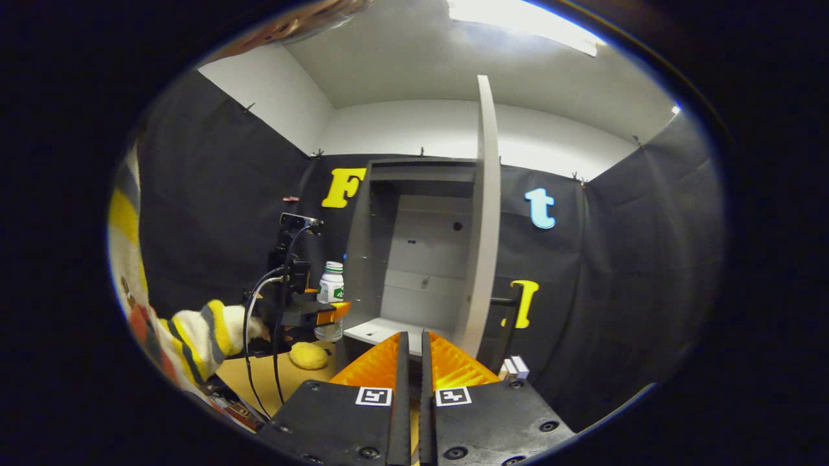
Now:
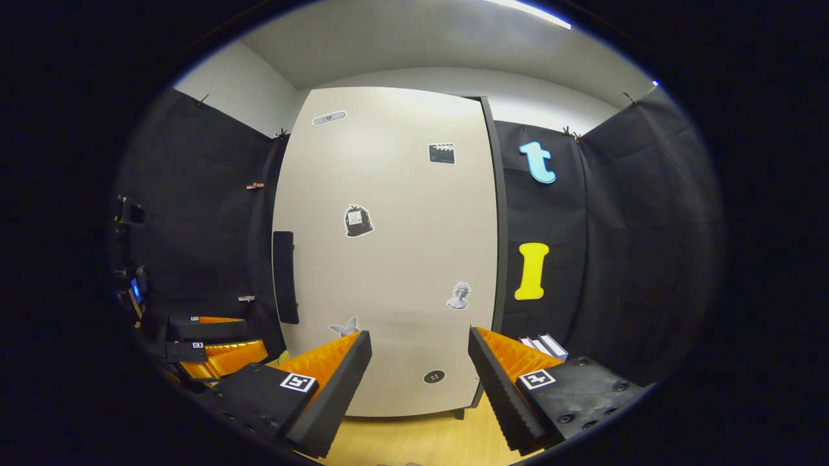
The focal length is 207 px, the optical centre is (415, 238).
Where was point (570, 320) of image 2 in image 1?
[551, 350]
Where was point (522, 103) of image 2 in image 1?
[538, 148]
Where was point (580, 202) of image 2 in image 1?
[576, 245]
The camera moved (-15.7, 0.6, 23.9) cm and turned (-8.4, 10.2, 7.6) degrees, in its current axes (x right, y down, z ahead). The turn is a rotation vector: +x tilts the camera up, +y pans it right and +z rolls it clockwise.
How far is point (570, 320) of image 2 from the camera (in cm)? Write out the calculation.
Match in image 1: (551, 350)
Lens distortion: too large to triangulate
Depth ≈ 84.9 cm
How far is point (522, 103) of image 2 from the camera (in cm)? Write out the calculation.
Match in image 1: (538, 148)
Lens distortion: too large to triangulate
Depth ≈ 103.1 cm
